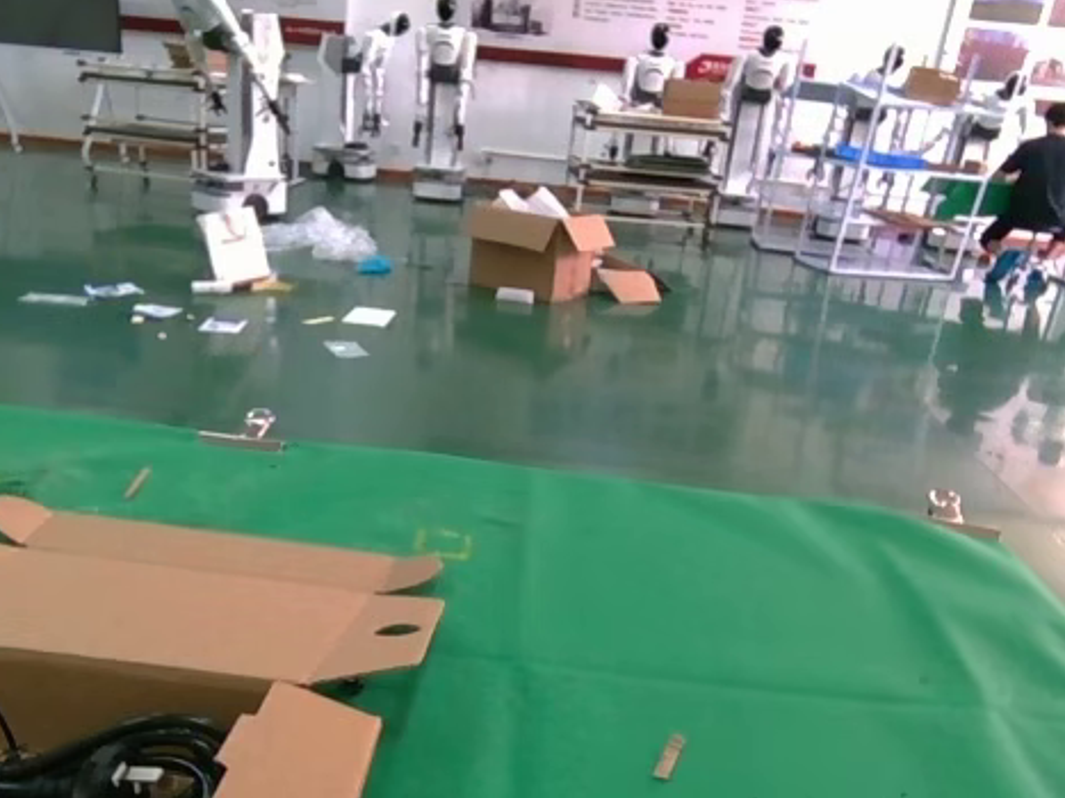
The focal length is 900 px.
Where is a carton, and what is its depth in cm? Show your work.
Pixel: (539, 254)
Edges: (472, 248), (592, 262)
Apparent span = sqrt((592 - 472)**2 + (262 - 248)**2) = 121 px
Physical span ~ 58.5 cm
Distance = focal length * physical span / apparent span = 900 * 58.5 / 121 = 435.1 cm
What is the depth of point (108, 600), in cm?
47.9
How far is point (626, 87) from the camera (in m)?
5.485
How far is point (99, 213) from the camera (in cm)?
497.7
